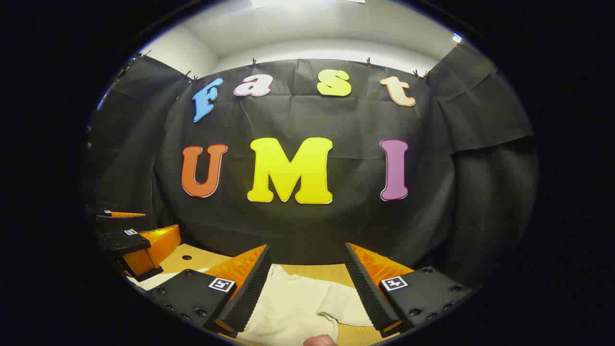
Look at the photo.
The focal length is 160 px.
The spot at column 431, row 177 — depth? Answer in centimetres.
65.1

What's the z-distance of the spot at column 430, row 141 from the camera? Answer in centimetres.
67.3

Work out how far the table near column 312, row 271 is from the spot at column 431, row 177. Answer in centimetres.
81.5

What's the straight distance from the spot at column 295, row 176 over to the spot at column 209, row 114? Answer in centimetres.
69.9

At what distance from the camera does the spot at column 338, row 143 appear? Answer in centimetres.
69.8

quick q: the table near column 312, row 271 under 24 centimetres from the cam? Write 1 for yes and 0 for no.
0

